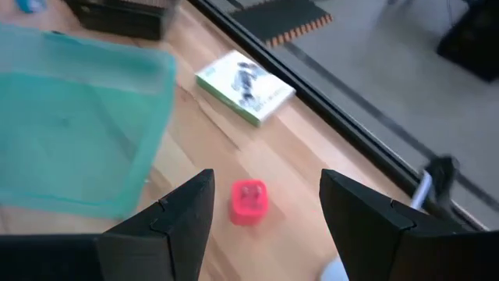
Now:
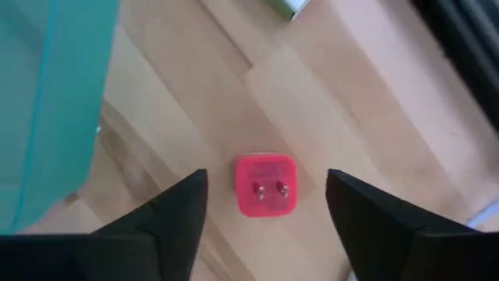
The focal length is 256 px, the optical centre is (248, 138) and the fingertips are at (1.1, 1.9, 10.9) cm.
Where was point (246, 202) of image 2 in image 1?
[237, 205]
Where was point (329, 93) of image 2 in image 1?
[286, 162]
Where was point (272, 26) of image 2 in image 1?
[249, 129]
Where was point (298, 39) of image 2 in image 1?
[265, 135]
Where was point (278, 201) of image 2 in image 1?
[257, 203]
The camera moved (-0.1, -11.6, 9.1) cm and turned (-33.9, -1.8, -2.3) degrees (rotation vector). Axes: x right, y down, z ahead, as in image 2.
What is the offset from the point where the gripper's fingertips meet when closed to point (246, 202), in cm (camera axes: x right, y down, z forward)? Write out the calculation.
Same point in image 1: (237, 205)
Lens distortion: small
With the camera's turn undone = (237, 205) rotated by (33.9, 1.8, 2.3) degrees = (246, 48)
Shift in y = 48 - 202 = -154 px
Pixels from centre = 48 - 138 = -90 px
Depth = (focal length * move down - pixels from centre * move ahead) / shift = (256 * (-11.6) - (-90) * 9.1) / (-154) = (-2969.6 - (-819)) / (-154) = -2150.6 / (-154) = 14.0 cm
Right of the camera = (x - centre x) * depth / focal length = (246 - 248) * 14.0 / 256 = -0.1 cm
Down from the camera = (y - centre y) * depth / focal length = (202 - 138) * 14.0 / 256 = 3.5 cm
Offset = (right, down, depth) - fingertips = (-0.1, 3.5, 14.0) - (1.1, 1.9, 10.9) = (-1.2, 1.6, 3.1) cm
Would the fingertips close on that exact spot? no
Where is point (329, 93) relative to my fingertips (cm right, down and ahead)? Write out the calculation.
Same point in image 1: (286, 162)
Lens distortion: small
With the camera's turn undone = (286, 162) rotated by (33.9, 1.8, 2.3) degrees = (302, 1)
Shift in y = 1 - 93 = -92 px
Pixels from centre = 1 - 138 = -137 px
Depth = (focal length * move down - pixels from centre * move ahead) / shift = (256 * (-11.6) - (-137) * 9.1) / (-92) = (-2969.6 - (-1246.7)) / (-92) = -1722.9 / (-92) = 18.7 cm
Right of the camera = (x - centre x) * depth / focal length = (329 - 248) * 18.7 / 256 = 5.9 cm
Down from the camera = (y - centre y) * depth / focal length = (93 - 138) * 18.7 / 256 = -3.3 cm
Offset = (right, down, depth) - fingertips = (5.9, -3.3, 18.7) - (1.1, 1.9, 10.9) = (4.8, -5.2, 7.8) cm
Would the fingertips close on that exact spot? no
